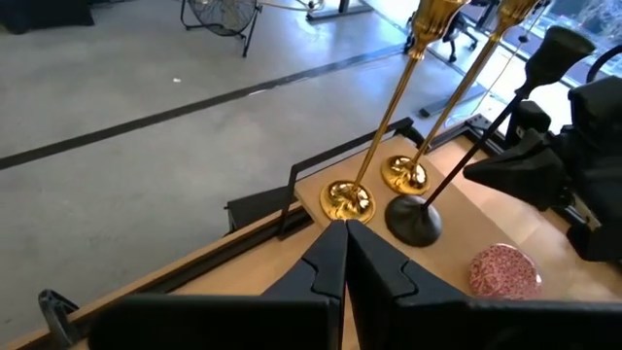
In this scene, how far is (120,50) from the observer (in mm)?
2004

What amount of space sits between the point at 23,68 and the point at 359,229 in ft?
7.947

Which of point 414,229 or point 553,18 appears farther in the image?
point 553,18

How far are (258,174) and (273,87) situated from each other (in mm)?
736

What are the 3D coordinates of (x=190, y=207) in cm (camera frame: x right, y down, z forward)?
(-55.4, 13.3, 141.5)

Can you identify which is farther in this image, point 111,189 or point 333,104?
point 333,104

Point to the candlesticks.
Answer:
(390, 116)

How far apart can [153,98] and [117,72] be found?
327mm

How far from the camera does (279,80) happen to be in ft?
6.925

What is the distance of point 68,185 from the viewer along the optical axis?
1.376 metres

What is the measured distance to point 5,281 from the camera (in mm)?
1111

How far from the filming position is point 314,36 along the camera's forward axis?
2549mm

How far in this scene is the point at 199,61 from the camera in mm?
2078

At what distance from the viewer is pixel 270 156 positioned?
1.689 m

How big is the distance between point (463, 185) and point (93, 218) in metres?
1.407

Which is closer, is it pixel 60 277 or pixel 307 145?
pixel 60 277

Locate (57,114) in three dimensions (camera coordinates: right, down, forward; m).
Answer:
(-1.322, -0.330, 1.605)

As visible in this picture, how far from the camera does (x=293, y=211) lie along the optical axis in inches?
19.48
